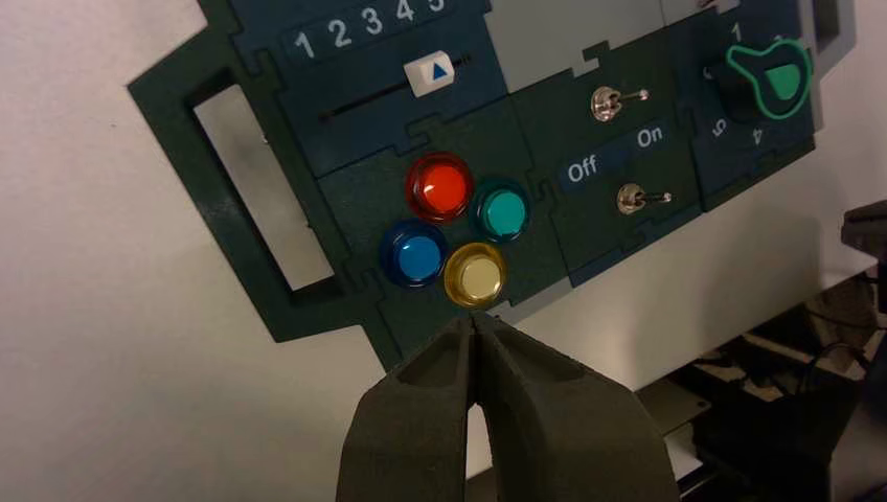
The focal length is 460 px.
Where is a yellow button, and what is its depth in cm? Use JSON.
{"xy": [475, 266], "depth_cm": 21.4}
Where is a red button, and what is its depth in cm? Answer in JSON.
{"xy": [438, 180], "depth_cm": 20.0}
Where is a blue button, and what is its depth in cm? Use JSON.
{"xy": [419, 251], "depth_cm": 20.3}
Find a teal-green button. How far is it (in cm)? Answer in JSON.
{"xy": [503, 206], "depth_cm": 21.3}
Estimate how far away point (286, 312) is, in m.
0.196
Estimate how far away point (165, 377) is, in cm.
26.4
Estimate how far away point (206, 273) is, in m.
0.262
